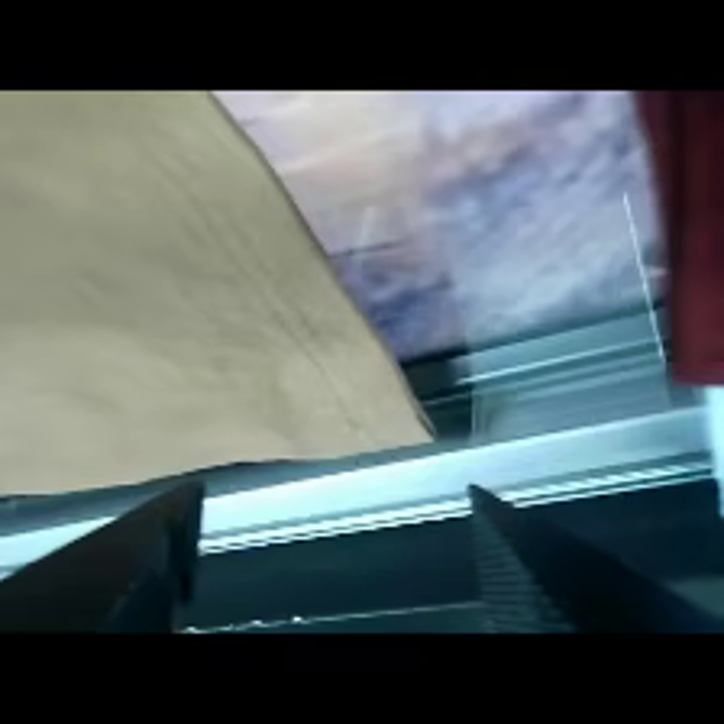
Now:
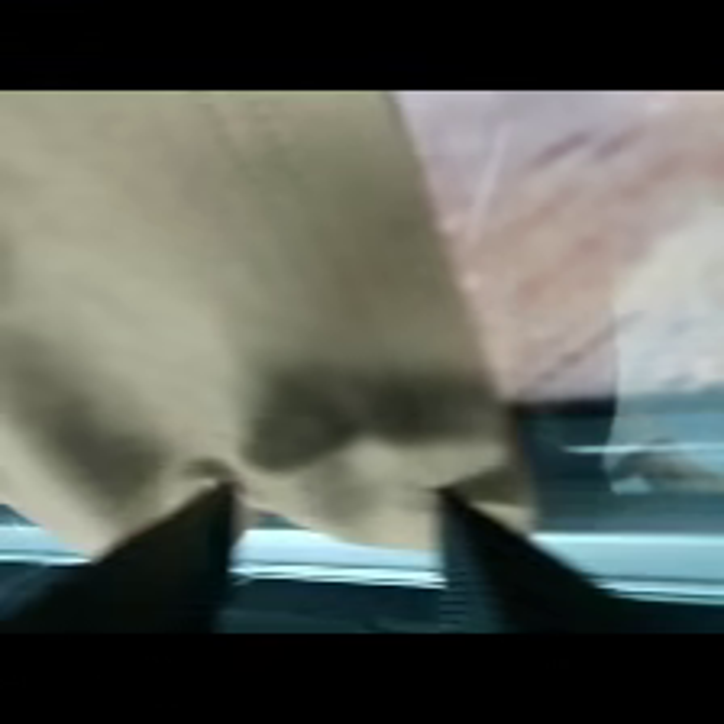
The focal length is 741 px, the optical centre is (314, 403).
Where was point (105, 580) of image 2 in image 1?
on the gripper
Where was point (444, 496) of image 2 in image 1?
on the gripper
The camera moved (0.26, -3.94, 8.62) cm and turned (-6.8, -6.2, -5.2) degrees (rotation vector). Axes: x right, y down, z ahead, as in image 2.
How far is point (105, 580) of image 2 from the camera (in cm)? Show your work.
In image 1: it moves with the camera, so can't triangulate
Depth by eye ≈ 10.9 cm
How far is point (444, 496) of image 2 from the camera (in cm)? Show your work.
In image 1: it moves with the camera, so can't triangulate
Depth by eye ≈ 16.2 cm
